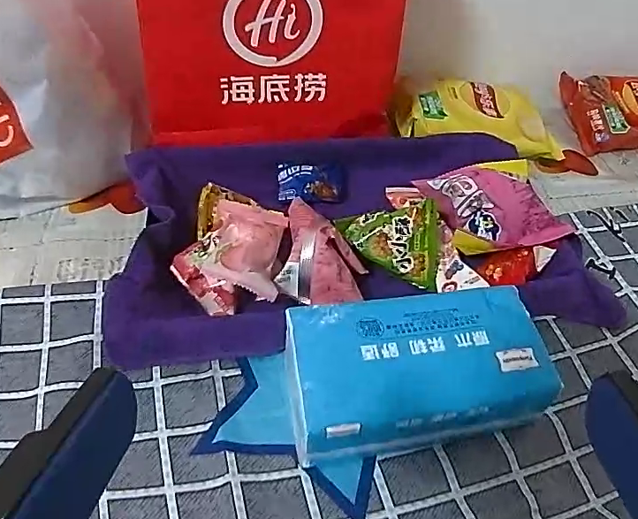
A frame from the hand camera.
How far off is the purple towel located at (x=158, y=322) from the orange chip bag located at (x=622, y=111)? Approx. 590 mm.
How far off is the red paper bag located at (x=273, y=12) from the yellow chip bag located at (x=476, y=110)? Approx. 256 mm.
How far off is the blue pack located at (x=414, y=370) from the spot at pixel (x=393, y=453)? Approx. 63 mm.
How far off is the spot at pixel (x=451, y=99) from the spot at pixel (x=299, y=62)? Approx. 191 mm.
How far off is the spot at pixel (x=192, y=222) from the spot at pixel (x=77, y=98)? Approx. 147 mm.
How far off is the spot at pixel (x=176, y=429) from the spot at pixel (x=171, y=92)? Approx. 287 mm.
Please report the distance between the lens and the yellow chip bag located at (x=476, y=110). Approx. 557 mm.
